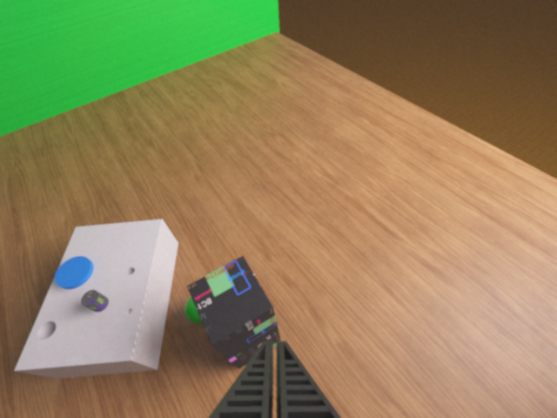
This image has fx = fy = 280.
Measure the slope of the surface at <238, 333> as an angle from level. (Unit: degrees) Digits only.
89
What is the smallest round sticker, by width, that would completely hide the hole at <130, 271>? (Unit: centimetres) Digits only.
1.2
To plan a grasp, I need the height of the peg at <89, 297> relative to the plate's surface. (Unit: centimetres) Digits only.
2.5
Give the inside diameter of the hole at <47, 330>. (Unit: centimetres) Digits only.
2.2
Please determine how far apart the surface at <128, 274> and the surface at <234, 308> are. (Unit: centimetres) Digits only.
20.8
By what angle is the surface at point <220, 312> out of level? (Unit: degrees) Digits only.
0
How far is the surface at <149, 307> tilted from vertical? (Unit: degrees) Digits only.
0
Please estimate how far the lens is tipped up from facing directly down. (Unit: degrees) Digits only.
37
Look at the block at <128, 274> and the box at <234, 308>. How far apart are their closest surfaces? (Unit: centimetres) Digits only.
8.3
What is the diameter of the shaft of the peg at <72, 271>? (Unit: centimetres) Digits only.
4.7
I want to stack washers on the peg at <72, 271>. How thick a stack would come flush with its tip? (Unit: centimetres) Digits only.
0.8
